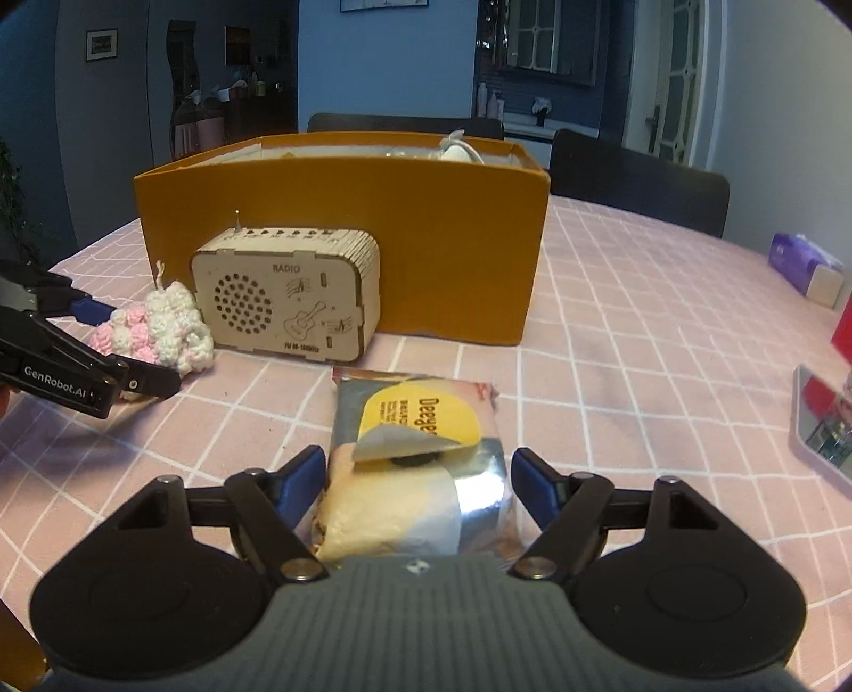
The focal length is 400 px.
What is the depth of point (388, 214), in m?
0.213
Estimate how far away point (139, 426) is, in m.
0.184
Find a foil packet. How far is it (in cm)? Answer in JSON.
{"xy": [418, 482], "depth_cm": 11.5}
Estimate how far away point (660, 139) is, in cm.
136.1
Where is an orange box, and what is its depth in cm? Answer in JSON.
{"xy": [457, 231], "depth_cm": 21.5}
